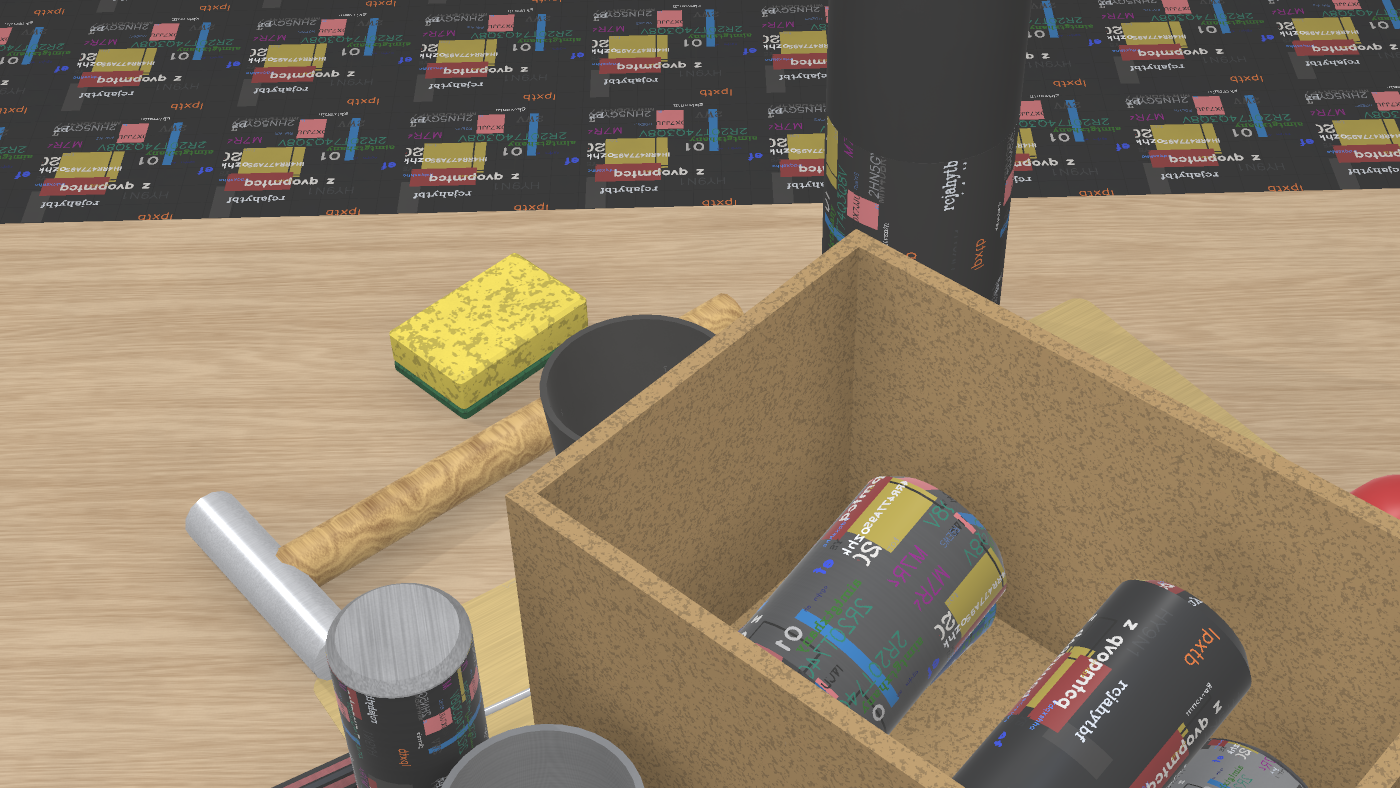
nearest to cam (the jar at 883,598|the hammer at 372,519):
the jar
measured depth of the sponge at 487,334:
1013 mm
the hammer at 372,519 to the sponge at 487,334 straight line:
129 mm
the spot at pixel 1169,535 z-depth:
795 mm
